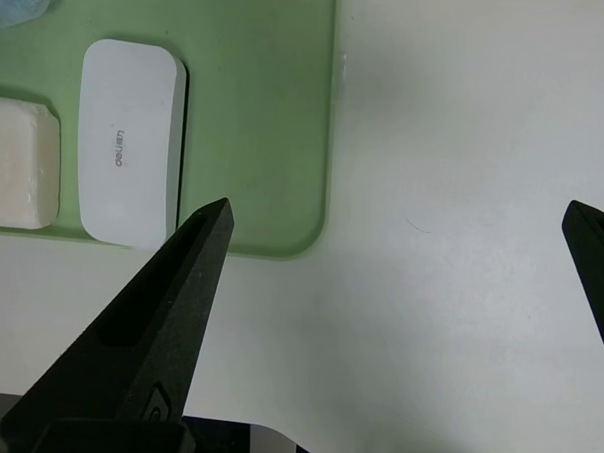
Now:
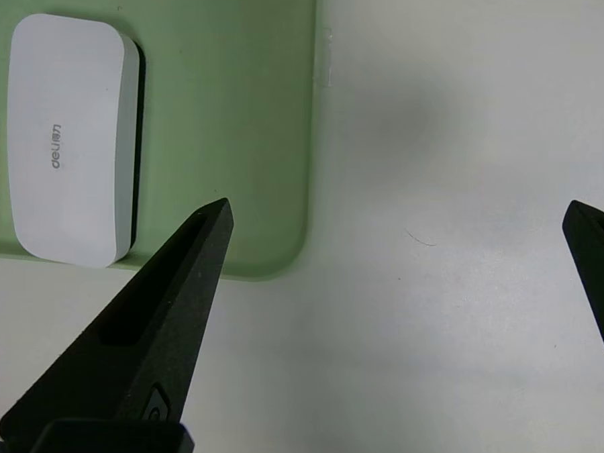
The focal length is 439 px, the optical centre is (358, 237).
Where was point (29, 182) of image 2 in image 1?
[95, 177]
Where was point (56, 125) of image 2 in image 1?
[119, 131]
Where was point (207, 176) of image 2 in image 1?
[239, 173]
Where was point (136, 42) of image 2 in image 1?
[183, 61]
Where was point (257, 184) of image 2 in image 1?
[282, 180]
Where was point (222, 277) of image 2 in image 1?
[252, 258]
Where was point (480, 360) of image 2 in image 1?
[468, 329]
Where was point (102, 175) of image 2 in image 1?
[156, 172]
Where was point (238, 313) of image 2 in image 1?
[264, 288]
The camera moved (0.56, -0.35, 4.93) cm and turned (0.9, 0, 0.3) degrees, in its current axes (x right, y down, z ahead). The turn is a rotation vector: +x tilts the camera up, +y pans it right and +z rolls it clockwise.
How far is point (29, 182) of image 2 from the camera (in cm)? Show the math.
Same point in image 1: (95, 177)
Lens distortion: small
Corrected for the turn = (95, 177) rotated by (-0.9, 0, -0.3) degrees = (95, 185)
Disparity in x = 95 − 29 = 66 px
Pixels from centre = 95 − 358 = -263 px
Depth = (focal length × move right − pixels from centre × move ahead) ÷ disparity = (439 × 0.56 − (-263) × 4.93) ÷ 66 = (245.84 − (-1296.59)) ÷ 66 = 1542.43 ÷ 66 = 23.4 cm
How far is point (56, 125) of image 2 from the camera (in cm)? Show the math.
Same point in image 1: (119, 131)
Lens distortion: small
Corrected for the turn = (119, 131) rotated by (-0.9, 0, -0.3) degrees = (119, 140)
Disparity in x = 119 − 56 = 63 px
Pixels from centre = 119 − 358 = -239 px
Depth = (focal length × move right − pixels from centre × move ahead) ÷ disparity = (439 × 0.56 − (-239) × 4.93) ÷ 63 = (245.84 − (-1178.27)) ÷ 63 = 1424.11 ÷ 63 = 22.6 cm
